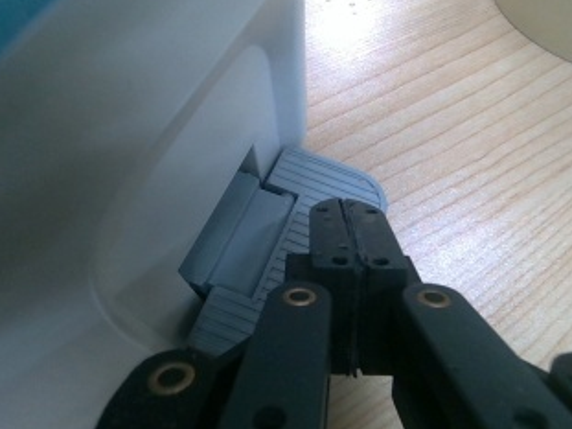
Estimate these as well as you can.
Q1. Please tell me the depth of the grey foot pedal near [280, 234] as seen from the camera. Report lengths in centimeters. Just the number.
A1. 12.3

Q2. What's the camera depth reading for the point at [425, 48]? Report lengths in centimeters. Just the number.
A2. 17.4

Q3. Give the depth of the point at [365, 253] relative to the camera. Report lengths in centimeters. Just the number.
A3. 8.0

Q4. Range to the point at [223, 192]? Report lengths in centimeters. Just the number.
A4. 11.2

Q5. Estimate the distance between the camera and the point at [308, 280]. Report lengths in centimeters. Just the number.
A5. 8.0

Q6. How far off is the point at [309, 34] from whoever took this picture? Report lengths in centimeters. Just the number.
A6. 18.7

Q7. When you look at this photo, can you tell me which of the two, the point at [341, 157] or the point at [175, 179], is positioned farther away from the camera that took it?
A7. point at [341, 157]

